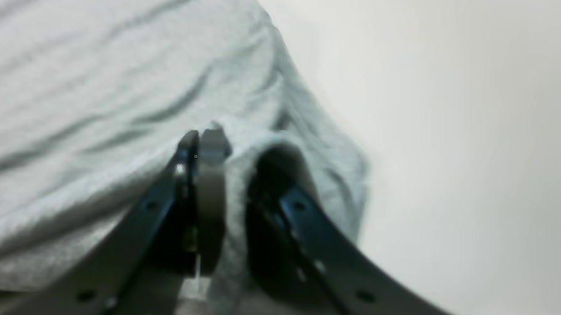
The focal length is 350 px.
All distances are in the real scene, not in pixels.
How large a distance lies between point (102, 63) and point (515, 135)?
367 millimetres

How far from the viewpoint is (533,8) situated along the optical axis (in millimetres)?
374

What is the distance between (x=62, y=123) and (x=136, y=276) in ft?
0.935

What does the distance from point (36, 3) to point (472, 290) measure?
1.594 feet

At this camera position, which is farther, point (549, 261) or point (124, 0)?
point (124, 0)

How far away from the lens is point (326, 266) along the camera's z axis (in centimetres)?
6.5

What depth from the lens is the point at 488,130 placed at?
0.982 feet

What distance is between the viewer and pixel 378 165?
0.916ft

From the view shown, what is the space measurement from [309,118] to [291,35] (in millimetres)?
101

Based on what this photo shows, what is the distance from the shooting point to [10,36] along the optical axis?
33.7 centimetres

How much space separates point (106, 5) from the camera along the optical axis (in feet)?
1.180

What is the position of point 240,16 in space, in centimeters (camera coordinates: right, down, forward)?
(-4.1, -13.8, 34.4)

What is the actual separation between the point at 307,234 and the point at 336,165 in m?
0.194

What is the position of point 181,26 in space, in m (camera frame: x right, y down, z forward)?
(-0.100, -0.131, 0.344)

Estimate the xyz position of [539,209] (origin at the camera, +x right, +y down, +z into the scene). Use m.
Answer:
(0.186, 0.038, 0.266)

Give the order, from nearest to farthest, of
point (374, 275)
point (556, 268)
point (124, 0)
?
1. point (374, 275)
2. point (556, 268)
3. point (124, 0)

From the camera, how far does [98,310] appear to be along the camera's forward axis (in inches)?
1.99

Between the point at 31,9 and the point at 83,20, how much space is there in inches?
2.60

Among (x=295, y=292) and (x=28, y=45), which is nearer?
(x=295, y=292)

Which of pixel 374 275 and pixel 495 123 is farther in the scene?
pixel 495 123

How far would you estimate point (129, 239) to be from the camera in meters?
0.069

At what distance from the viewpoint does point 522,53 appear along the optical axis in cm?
34.4

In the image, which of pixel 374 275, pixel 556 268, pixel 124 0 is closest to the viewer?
pixel 374 275
